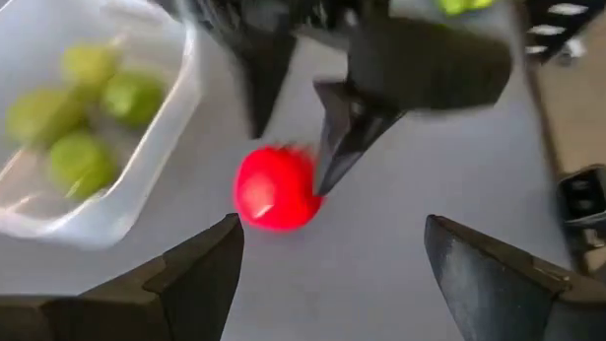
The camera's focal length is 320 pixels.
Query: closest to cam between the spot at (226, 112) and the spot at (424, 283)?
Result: the spot at (424, 283)
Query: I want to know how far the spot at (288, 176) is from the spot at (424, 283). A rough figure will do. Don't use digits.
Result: fifteen centimetres
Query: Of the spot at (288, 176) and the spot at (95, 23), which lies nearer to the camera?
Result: the spot at (288, 176)
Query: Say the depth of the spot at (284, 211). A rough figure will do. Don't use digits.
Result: twenty-three centimetres
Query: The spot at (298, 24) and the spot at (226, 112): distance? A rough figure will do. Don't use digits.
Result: seventeen centimetres
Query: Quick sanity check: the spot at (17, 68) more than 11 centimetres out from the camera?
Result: yes
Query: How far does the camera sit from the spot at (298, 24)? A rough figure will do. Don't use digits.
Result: sixteen centimetres
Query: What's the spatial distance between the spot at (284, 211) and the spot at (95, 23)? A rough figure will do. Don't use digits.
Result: twenty-five centimetres
